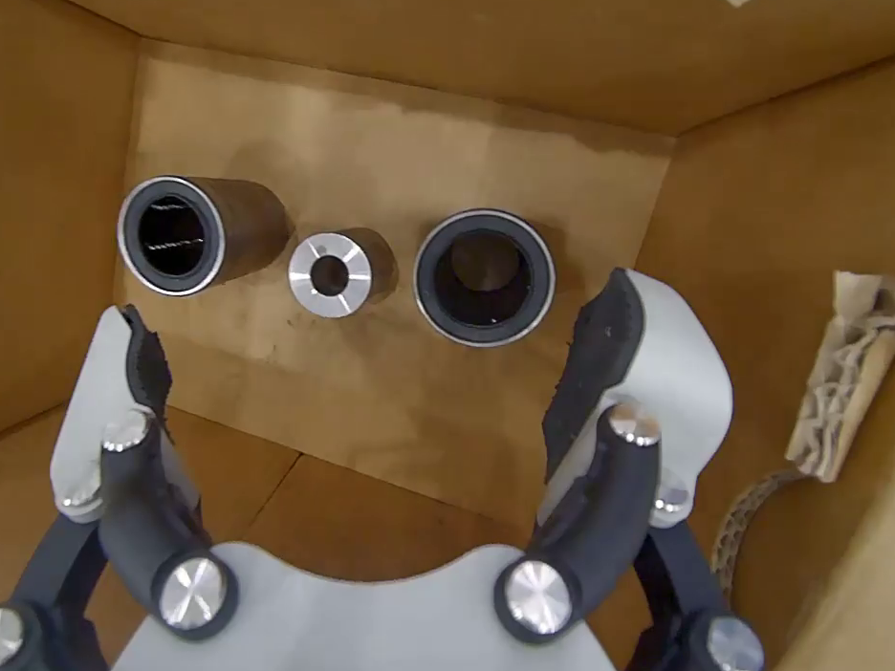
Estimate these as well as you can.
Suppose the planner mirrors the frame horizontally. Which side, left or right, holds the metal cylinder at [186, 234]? right
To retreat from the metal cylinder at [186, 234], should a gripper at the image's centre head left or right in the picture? right
